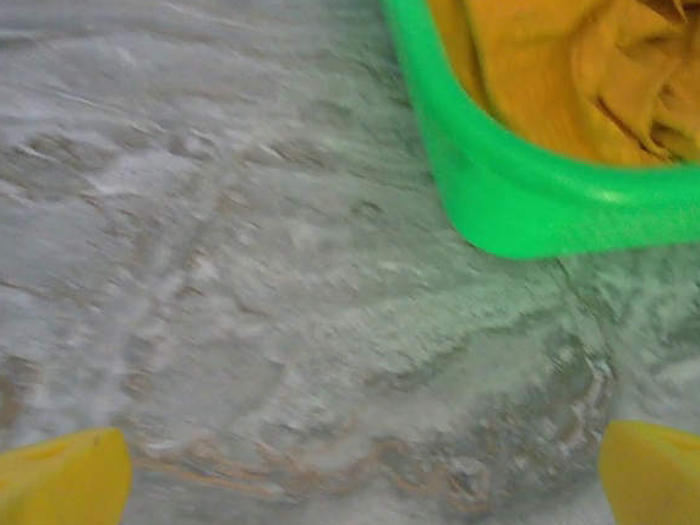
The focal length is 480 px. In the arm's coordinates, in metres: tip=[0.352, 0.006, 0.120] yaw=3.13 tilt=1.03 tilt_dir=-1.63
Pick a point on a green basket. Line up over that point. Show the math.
Green basket: pixel (493, 192)
Going straight down, the gripper lands at: (345, 513)
Error right in the image ≈ 0.054 m
Error up in the image ≈ 0.104 m
Image right, in the arm's axes = (cos(yaw), sin(yaw)) = (cos(3.13), sin(3.13)) = (-1.000, 0.012)
Image up, in the arm's axes = (-sin(yaw), cos(yaw)) = (-0.012, -1.000)
Move = error right × image right + error up × image up = 0.054 × (-1.000, 0.012) + 0.104 × (-0.012, -1.000) = (-0.055, -0.103) m
Target = tip + move = (0.352, 0.006) + (-0.055, -0.103) = (0.297, -0.097) m
Length of the move = √((-0.055)² + (-0.103)²) = 0.117 m
Lined up before the move (within 0.02 m)? 0.117 ≥ 0.02, so no
